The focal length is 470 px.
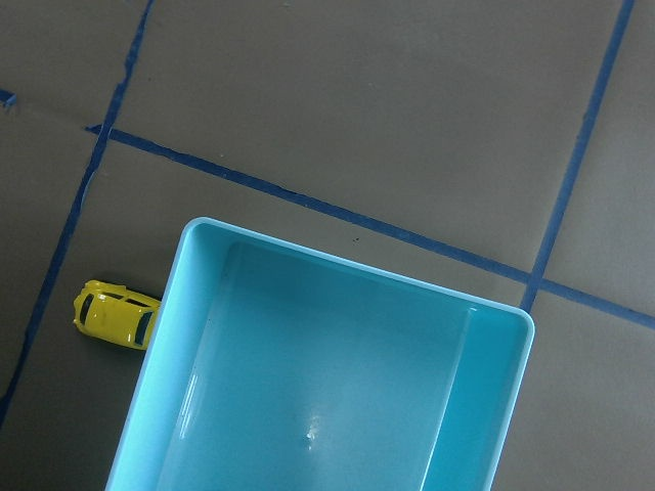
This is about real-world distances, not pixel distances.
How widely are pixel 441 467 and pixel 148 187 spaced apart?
1.157 feet

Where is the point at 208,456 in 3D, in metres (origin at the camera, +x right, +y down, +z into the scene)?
(-0.106, 0.188, 0.417)

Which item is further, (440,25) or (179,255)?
(440,25)

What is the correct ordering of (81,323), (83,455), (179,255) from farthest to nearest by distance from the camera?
(83,455) → (81,323) → (179,255)

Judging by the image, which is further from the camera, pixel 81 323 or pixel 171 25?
pixel 171 25

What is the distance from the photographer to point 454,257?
424 millimetres

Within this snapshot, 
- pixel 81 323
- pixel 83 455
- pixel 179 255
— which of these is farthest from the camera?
pixel 83 455

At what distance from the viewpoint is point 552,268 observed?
0.423 metres

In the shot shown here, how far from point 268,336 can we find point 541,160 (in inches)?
11.44

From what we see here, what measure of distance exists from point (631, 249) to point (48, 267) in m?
0.522

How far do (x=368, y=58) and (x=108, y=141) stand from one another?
246 millimetres

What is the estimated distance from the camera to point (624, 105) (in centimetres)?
42.5

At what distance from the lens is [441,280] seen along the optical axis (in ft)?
1.390

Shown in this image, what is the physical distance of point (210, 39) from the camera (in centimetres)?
42.8

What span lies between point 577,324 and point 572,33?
0.263 metres

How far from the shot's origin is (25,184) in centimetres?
42.5

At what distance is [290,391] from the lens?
1.372 feet

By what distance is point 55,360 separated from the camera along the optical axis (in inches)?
16.56

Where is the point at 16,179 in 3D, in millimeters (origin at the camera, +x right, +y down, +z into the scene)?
(-281, -58, 425)

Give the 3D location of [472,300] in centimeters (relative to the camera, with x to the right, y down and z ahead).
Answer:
(9.9, 3.9, 32.5)

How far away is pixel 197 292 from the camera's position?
38.7cm

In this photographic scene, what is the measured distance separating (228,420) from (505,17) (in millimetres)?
438
